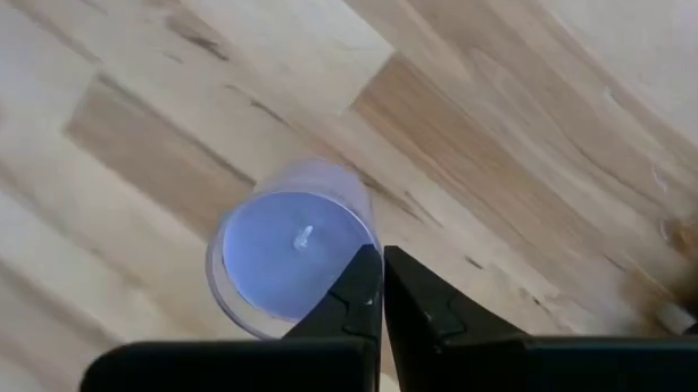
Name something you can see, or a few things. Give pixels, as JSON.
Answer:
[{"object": "clear cup", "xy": [284, 255]}]

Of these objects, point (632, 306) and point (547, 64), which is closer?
point (547, 64)

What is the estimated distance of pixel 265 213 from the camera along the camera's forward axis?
0.12m

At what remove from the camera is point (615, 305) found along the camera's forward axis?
18.9cm

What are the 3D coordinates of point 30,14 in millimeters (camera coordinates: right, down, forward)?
(-146, -83, 169)

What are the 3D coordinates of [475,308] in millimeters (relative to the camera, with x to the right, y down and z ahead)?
(23, 21, 67)

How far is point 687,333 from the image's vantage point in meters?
0.19

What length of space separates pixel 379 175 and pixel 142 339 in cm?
17.1

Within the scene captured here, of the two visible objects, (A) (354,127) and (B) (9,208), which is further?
(B) (9,208)

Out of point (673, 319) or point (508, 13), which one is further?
point (673, 319)

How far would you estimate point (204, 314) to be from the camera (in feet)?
0.68

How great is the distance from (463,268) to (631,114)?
10.3 cm

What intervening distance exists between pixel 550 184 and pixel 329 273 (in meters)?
0.12

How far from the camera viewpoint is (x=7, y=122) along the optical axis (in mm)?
185

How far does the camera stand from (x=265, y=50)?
16.5 cm

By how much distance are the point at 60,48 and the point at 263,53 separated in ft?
0.32

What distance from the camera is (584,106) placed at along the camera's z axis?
6.38 inches

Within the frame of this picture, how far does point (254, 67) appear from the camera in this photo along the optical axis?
0.17 m
